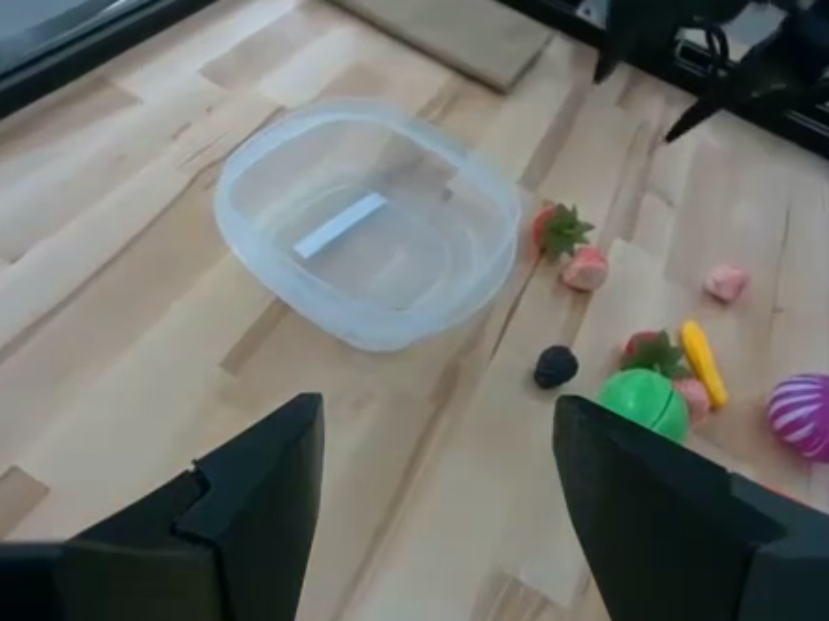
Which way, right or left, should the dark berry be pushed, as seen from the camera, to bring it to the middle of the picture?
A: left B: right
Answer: A: left
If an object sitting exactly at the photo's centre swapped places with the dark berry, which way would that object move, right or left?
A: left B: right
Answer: B: right
